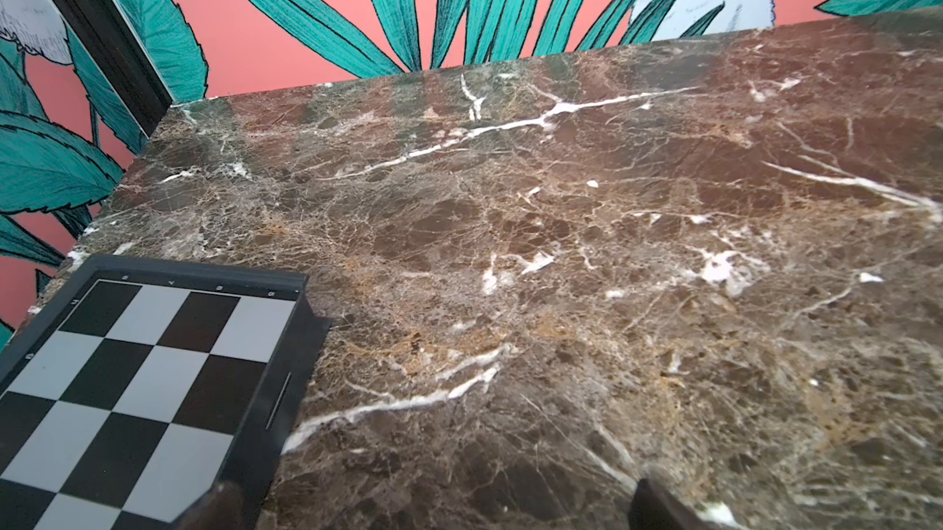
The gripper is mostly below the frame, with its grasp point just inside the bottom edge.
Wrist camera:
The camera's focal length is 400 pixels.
measured fingertip distance to the black-and-white chequered board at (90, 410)	14.5 centimetres.
